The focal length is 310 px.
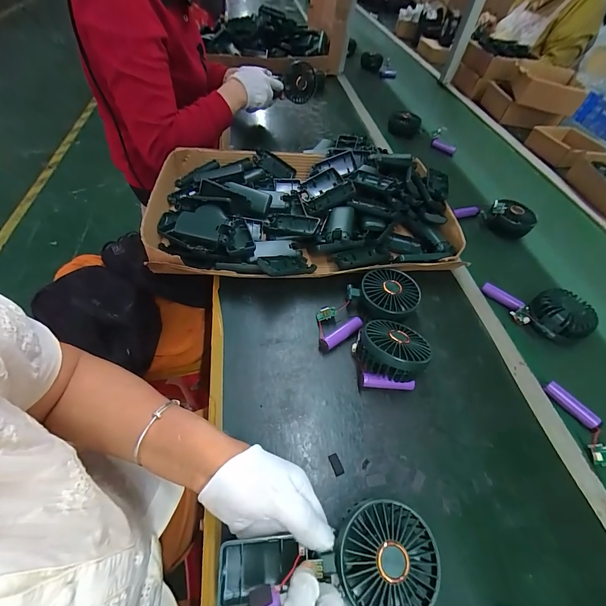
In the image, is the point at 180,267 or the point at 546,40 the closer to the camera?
the point at 180,267

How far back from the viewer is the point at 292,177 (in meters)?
0.661

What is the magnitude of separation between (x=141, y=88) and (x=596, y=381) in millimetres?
884

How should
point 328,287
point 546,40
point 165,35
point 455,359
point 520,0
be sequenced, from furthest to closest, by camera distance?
point 520,0
point 546,40
point 165,35
point 328,287
point 455,359

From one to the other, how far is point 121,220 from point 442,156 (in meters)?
1.411

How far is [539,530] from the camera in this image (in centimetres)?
32.1

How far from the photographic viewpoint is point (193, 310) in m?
0.635

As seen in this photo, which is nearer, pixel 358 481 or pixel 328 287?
pixel 358 481

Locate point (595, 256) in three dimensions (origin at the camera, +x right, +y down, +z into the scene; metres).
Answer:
(0.642, -0.102, 0.692)

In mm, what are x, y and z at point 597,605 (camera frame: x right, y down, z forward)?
(269, 277, 288)

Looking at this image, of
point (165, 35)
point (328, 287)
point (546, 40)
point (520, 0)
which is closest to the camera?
point (328, 287)

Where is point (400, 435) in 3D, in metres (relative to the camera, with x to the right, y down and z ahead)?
(0.115, 0.157, 0.374)

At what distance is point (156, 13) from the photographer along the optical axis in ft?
1.795

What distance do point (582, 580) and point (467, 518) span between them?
106 millimetres

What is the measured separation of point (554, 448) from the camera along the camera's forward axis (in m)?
0.375

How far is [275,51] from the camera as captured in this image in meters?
1.226

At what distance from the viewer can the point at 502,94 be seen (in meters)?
1.044

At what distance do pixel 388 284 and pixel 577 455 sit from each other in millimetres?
303

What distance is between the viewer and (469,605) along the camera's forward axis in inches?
11.23

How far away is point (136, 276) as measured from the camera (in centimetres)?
60.2

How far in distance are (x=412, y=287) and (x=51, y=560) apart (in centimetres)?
45.3

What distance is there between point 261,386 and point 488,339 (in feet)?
1.105
